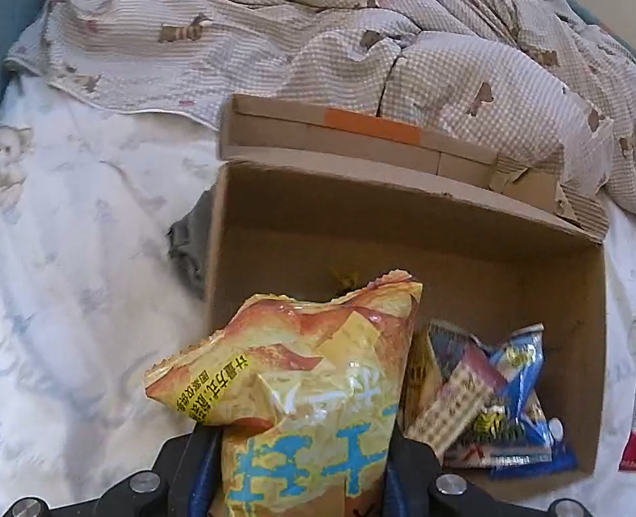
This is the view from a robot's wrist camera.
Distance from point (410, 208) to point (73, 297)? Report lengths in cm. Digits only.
26.9
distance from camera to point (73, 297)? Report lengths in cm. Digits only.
29.2
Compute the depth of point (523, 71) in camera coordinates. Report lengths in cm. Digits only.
43.7
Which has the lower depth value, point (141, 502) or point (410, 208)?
point (141, 502)
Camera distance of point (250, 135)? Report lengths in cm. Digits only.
36.4
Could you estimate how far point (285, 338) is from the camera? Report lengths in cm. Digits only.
9.6
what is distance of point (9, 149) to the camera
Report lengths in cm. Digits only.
35.9
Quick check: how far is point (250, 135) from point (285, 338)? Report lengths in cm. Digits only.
30.4
